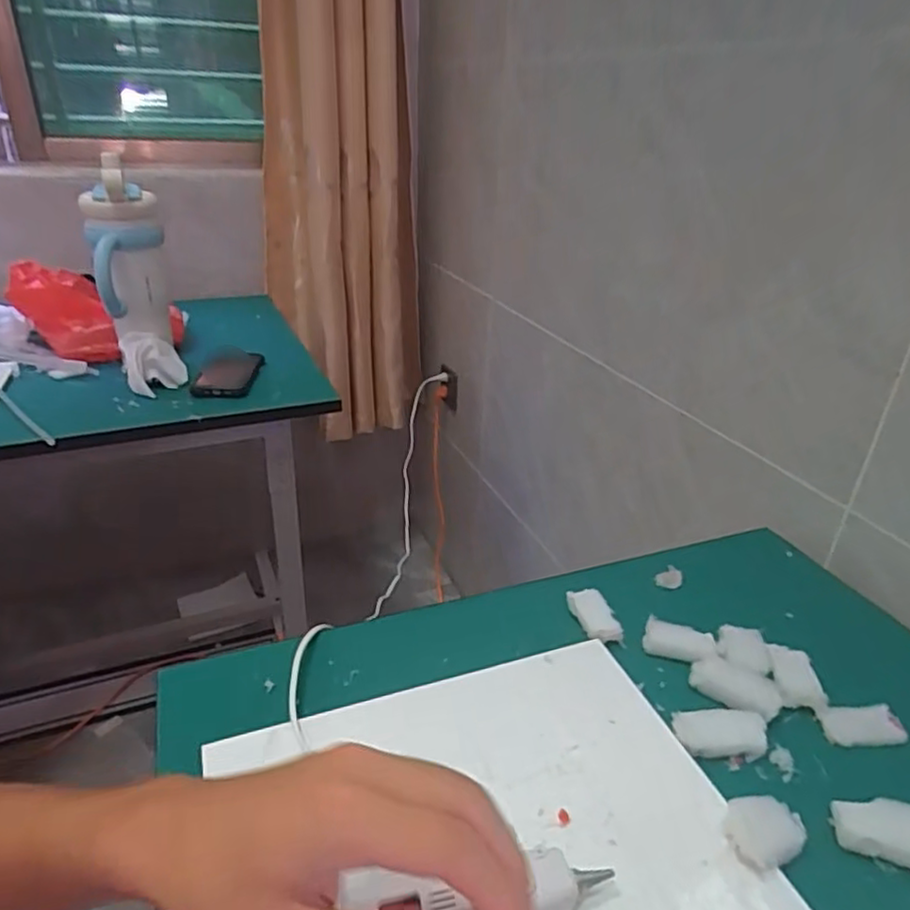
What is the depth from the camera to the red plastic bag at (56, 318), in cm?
101.5
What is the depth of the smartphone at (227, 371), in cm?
99.5
